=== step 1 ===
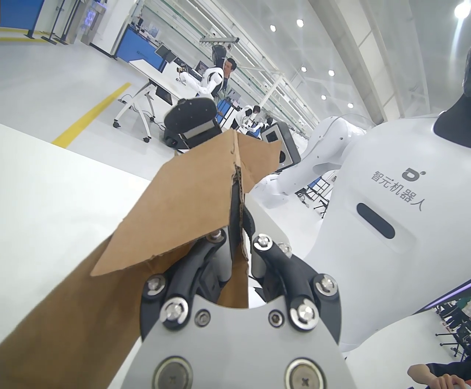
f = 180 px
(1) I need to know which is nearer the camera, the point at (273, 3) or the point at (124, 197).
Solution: the point at (124, 197)
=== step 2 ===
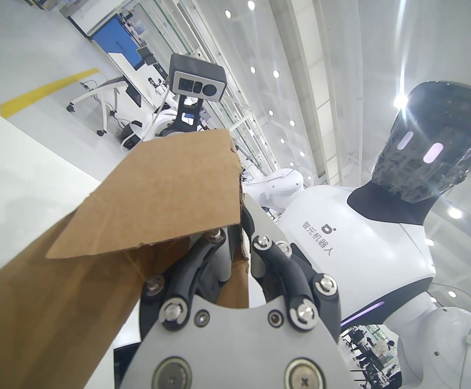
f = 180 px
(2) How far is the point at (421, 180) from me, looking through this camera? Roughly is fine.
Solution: 0.3m
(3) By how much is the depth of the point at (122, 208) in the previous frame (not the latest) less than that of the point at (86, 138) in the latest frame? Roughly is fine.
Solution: 1.3m
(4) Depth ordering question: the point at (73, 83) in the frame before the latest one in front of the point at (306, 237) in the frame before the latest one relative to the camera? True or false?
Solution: true
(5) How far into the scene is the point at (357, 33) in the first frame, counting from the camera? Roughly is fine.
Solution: 3.7m
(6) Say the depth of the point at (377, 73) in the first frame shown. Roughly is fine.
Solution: 4.3m
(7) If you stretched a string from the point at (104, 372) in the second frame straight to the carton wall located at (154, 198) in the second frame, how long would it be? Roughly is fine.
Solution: 0.4m
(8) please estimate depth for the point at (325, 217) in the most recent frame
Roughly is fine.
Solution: 0.3m
